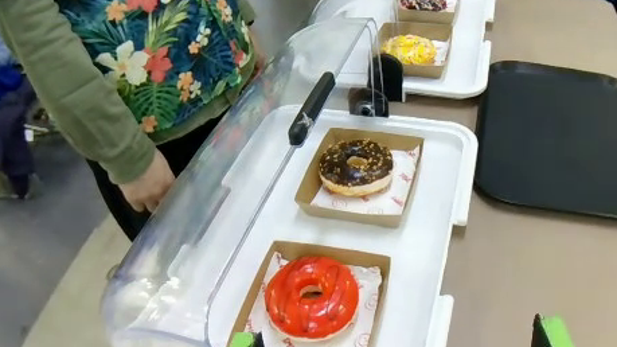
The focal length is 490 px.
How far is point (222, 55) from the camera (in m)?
0.777
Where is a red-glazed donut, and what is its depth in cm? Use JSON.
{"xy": [312, 295], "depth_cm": 47.0}
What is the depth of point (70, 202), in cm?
190.7
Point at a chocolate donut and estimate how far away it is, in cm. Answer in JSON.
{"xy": [356, 167], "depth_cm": 60.0}
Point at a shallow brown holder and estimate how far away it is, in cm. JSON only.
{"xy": [395, 141], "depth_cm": 64.5}
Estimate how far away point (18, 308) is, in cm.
150.9
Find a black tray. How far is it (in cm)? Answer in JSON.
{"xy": [563, 140], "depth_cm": 65.7}
